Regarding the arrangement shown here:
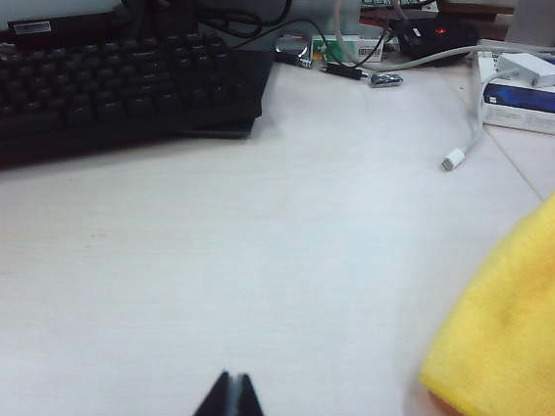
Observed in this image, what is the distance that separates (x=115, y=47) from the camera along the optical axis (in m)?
0.440

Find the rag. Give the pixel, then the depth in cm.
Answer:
[521,329], 20.6 cm

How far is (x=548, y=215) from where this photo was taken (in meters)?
0.221

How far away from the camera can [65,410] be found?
0.212 metres

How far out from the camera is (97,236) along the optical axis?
307mm

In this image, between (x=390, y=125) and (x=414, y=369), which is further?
(x=390, y=125)

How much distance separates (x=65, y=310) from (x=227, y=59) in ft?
0.935

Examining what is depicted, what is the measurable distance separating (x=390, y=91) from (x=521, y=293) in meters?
0.345

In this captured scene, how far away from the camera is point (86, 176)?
1.189 feet

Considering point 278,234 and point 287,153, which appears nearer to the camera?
point 278,234

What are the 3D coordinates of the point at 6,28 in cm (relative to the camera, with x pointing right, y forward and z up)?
(-32.3, 53.0, 21.4)

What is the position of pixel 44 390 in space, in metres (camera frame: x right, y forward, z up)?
(-0.114, 0.220, -0.089)

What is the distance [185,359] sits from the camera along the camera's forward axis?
23.5 centimetres

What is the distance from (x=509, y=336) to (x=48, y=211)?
30.4 cm

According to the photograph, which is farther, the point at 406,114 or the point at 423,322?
the point at 406,114

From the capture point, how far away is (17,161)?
375 mm

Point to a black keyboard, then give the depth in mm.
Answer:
(92, 84), 392 mm

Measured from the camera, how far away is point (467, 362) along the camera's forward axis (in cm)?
20.3

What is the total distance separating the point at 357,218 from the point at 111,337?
0.182m
